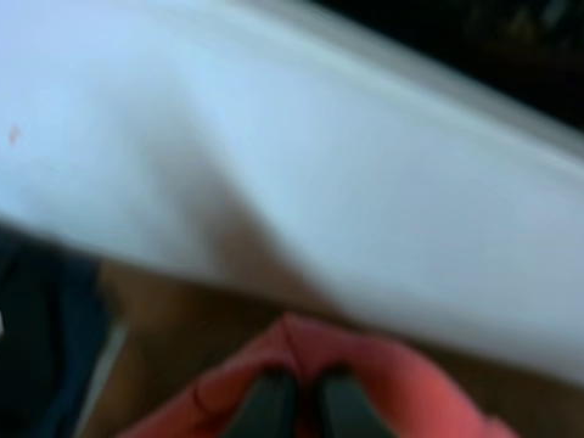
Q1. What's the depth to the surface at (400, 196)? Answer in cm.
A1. Close to 40 centimetres.

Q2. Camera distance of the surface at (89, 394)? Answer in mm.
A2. 429 millimetres.

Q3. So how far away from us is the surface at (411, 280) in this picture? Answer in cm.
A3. Approximately 50 centimetres.

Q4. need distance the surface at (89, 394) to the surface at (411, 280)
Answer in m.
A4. I get 0.40 metres.

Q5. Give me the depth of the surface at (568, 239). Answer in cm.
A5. I'd estimate 42 centimetres.

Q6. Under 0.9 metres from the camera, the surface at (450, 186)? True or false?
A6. True.

